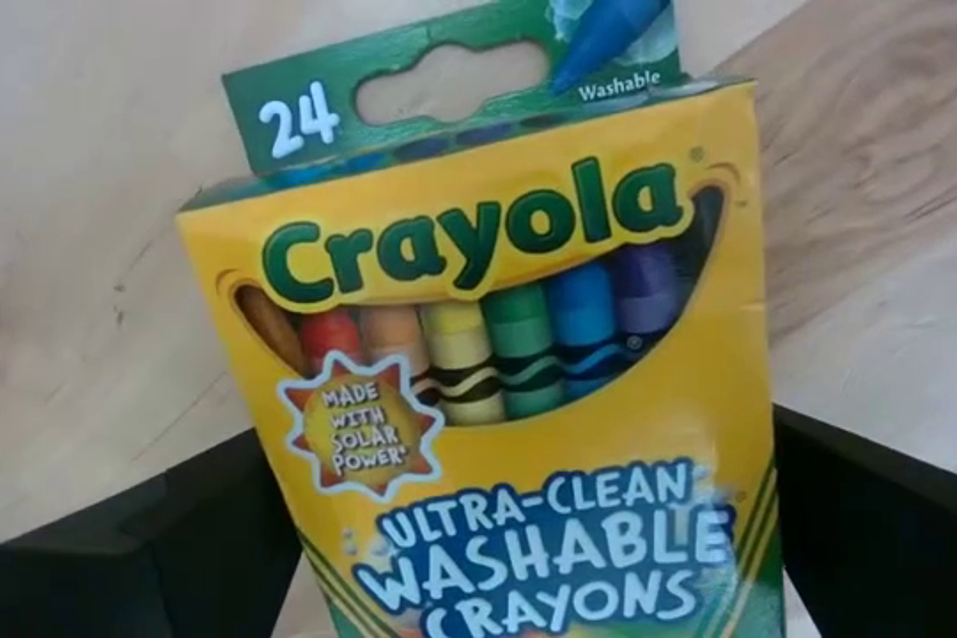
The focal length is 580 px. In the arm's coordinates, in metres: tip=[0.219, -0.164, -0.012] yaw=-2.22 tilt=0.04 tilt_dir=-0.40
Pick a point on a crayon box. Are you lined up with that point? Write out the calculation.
Crayon box: pixel (481, 280)
Going straight down, the gripper lands at: (529, 425)
Offset right in the picture ≈ -0.009 m
Offset up in the picture ≈ 0.036 m
Picture right, in the arm's axes = (cos(yaw), sin(yaw)) = (cos(-2.22), sin(-2.22)) = (-0.605, -0.797)
Picture up, in the arm's axes = (-sin(yaw), cos(yaw)) = (0.797, -0.605)
Move = offset right × picture right + offset up × picture up = -0.009 × (-0.605, -0.797) + 0.036 × (0.797, -0.605) = (0.034, -0.015) m
Target = tip + move = (0.219, -0.164) + (0.034, -0.015) = (0.253, -0.179) m
Length of the move = √(0.034² + (-0.015)²) = 0.037 m
Lined up (within 0.02 m)? 0.037 ≥ 0.02, so no
